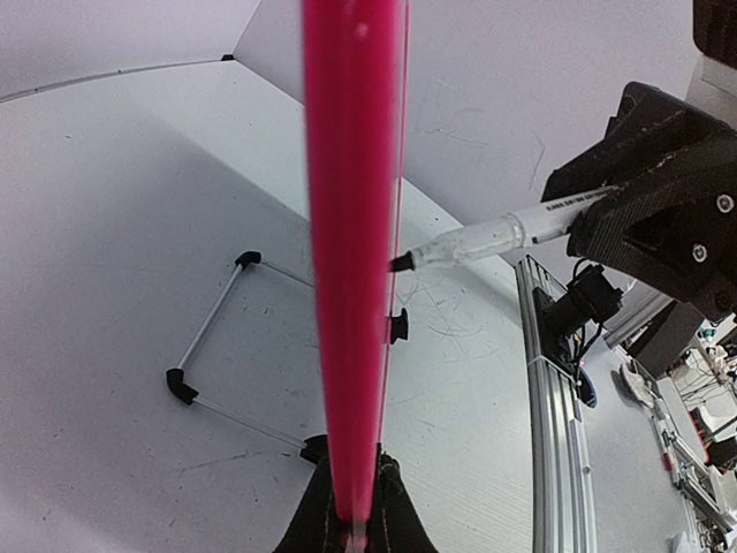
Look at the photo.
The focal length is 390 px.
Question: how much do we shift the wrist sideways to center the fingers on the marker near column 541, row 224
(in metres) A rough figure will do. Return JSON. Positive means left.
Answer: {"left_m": -0.05}

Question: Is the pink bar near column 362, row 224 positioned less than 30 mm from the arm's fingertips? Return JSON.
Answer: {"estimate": false}

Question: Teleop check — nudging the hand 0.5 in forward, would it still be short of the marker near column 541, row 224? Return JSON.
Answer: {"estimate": true}

